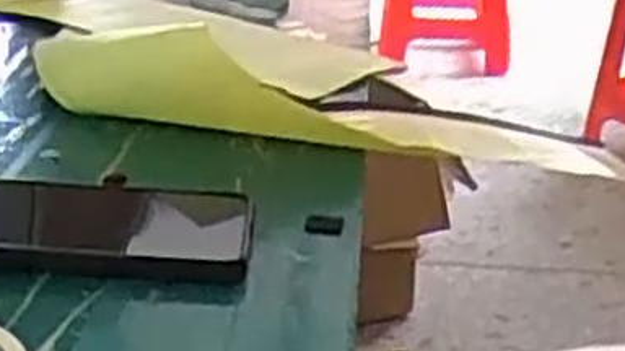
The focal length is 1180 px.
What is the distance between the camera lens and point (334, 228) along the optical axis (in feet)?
1.897

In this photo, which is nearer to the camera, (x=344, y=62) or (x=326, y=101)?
(x=326, y=101)

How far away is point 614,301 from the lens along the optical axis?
224.4 centimetres

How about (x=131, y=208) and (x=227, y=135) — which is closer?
(x=131, y=208)

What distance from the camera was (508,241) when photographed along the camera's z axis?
2.548 meters

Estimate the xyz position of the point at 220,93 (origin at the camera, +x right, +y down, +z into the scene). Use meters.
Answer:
(-0.053, -0.047, 0.674)

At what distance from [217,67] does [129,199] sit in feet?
0.350

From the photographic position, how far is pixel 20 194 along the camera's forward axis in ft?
1.902

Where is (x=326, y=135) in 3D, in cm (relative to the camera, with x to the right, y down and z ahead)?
(0.7, -2.2, 66.6)

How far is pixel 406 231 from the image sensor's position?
191.5 cm

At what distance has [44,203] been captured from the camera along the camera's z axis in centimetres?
58.5

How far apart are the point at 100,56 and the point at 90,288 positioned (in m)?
0.226

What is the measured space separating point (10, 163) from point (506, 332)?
1555 mm

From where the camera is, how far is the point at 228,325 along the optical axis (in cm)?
49.0

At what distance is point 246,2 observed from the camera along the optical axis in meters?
0.990

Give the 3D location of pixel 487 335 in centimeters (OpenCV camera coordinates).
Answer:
(29.3, 27.1, 207.1)

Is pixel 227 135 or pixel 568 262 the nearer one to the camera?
pixel 227 135

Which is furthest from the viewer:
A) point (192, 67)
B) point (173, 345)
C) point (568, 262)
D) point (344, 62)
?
point (568, 262)

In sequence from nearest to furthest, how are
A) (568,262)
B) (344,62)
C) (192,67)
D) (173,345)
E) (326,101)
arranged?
(173,345), (192,67), (326,101), (344,62), (568,262)

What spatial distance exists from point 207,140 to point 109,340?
24.3cm

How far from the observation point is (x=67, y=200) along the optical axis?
58.6 centimetres

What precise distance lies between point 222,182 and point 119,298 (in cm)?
15.4

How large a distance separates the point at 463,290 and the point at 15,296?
69.14 inches
